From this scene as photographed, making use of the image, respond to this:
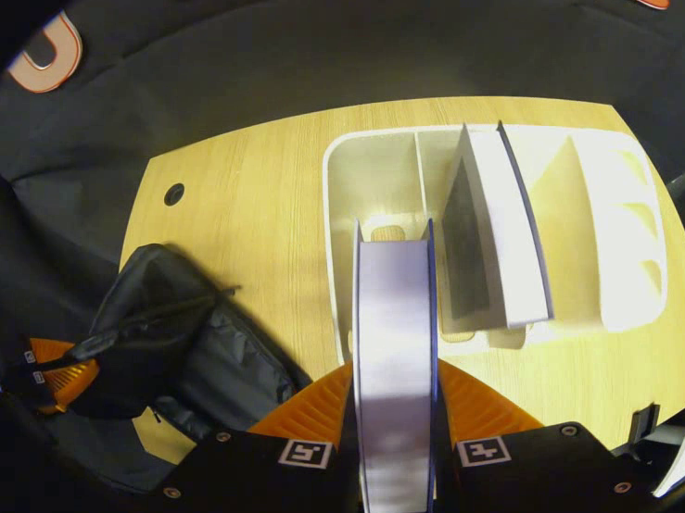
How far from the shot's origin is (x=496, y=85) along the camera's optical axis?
0.39m

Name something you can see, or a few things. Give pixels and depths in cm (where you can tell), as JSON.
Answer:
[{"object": "white bookshelf", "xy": [367, 181], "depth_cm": 33.0}, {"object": "schoolbag", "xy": [163, 339]}, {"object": "book", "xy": [395, 348], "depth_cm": 11.5}]

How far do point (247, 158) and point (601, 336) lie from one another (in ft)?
2.19

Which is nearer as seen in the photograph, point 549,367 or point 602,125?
point 549,367

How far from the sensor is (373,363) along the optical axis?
0.12 m

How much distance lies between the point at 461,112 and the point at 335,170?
32.5cm

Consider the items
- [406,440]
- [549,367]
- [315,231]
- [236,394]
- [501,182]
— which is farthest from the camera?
[315,231]

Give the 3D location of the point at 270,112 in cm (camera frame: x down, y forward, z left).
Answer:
(-30.6, 49.5, 14.8)

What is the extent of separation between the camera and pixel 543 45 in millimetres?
251

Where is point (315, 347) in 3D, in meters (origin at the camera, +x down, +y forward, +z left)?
(0.139, 0.383, 0.039)

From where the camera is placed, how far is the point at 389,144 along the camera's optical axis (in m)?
0.26

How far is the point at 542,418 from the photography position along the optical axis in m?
0.27

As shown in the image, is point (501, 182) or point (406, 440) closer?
point (406, 440)

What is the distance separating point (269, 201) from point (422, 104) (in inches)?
13.08

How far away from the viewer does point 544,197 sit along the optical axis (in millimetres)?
286

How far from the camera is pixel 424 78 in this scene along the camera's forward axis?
39.2 cm

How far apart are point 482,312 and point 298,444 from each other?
16.9cm

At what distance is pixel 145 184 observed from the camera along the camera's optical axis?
597mm
